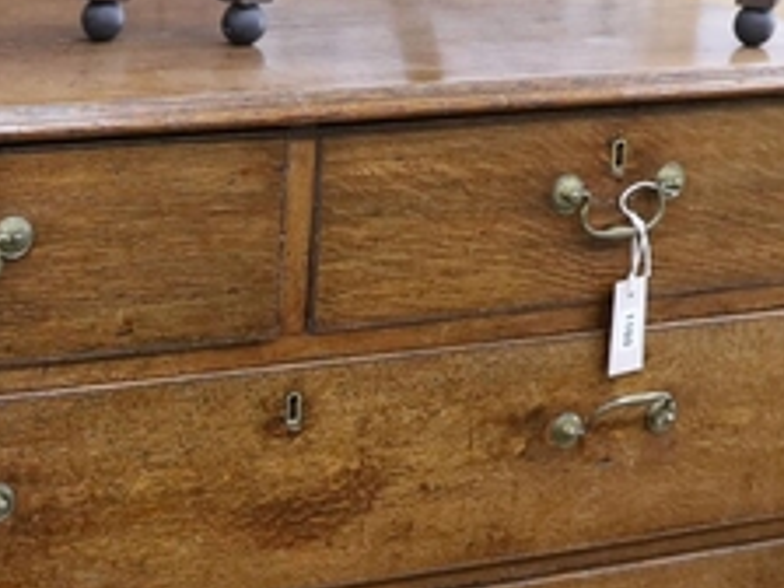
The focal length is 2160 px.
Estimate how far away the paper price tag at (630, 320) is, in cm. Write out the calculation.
Edges: (632, 274), (625, 376)
Physical size ≈ 8.4 cm
Apparent size = √((632 − 625)² + (376 − 274)²) = 102 px
Depth = focal length × physical size / apparent size = 2160 × 8.4 / 102 = 177.9 cm
